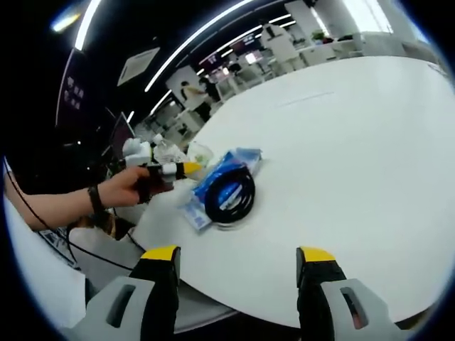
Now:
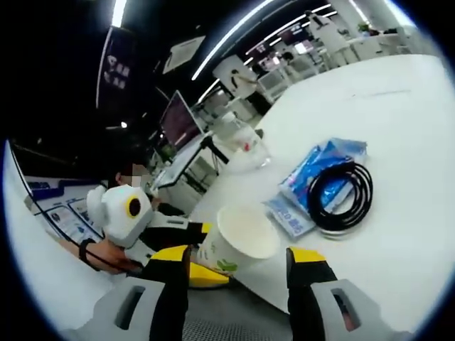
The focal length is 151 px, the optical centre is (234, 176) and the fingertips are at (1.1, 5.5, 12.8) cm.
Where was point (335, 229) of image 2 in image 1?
[227, 222]
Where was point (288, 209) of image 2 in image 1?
[196, 209]
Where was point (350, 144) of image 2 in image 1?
[247, 152]
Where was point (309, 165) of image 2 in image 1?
[214, 173]
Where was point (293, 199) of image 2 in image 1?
[198, 202]
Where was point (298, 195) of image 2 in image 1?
[200, 198]
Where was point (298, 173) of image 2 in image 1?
[206, 179]
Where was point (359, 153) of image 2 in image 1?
[253, 158]
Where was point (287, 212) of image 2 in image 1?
[194, 211]
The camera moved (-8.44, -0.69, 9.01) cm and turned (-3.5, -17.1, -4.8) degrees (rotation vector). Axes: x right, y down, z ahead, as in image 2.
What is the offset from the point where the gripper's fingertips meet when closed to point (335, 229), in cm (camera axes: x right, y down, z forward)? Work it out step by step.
In image 1: (227, 222)
Lens distortion: too large to triangulate
Estimated depth ≈ 16.3 cm
Right of the camera ≈ 13.9 cm
Down from the camera ≈ 7.2 cm
Offset = (right, down, depth) - fingertips = (13.9, 7.2, 16.3) - (1.1, 5.5, 12.8) = (12.8, 1.7, 3.5) cm
Would closing now pinch that exact spot? no
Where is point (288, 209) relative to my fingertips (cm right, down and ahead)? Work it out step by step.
In image 1: (196, 209)
Lens distortion: too large to triangulate
Estimated depth ≈ 24.4 cm
Right of the camera ≈ 9.4 cm
Down from the camera ≈ 5.6 cm
Offset = (right, down, depth) - fingertips = (9.4, 5.6, 24.4) - (1.1, 5.5, 12.8) = (8.3, 0.1, 11.6) cm
Would closing now pinch that exact spot? no
